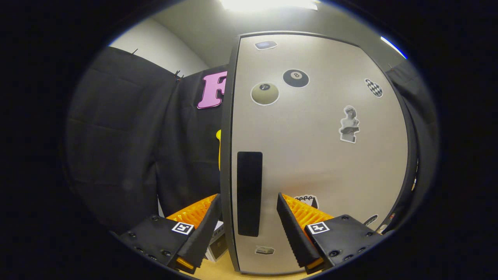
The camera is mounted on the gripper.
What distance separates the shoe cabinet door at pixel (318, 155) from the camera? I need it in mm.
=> About 154 millimeters.
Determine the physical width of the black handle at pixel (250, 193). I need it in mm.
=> I'd put it at 34 millimeters.
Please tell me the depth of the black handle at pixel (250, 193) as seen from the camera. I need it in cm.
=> 16.4 centimeters.
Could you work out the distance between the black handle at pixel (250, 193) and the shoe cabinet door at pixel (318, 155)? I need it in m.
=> 0.112 meters
